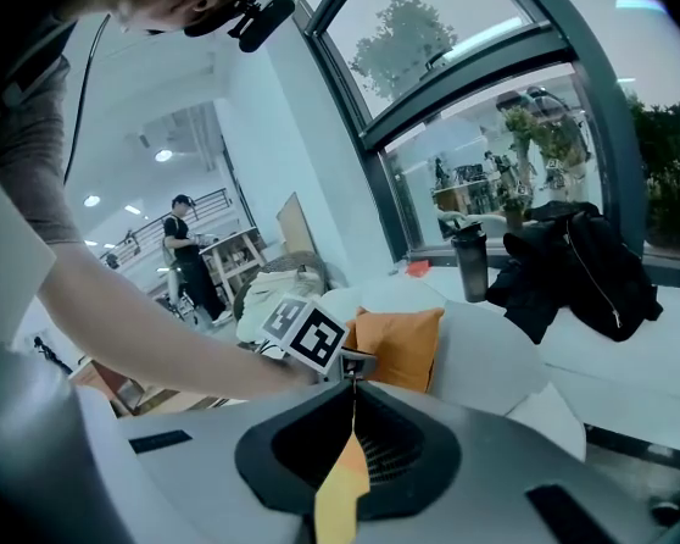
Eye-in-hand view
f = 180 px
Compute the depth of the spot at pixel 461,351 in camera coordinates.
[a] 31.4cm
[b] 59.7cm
[a] 31.4cm

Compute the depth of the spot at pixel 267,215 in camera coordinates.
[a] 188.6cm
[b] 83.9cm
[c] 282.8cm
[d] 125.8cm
[a] 188.6cm

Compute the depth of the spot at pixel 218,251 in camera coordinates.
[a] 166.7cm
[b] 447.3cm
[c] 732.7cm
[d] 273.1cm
[a] 166.7cm

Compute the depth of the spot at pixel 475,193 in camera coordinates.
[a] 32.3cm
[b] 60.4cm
[b] 60.4cm

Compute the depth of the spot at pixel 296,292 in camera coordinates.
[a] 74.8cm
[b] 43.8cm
[a] 74.8cm

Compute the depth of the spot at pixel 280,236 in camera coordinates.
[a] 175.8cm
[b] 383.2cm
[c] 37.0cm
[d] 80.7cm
[a] 175.8cm

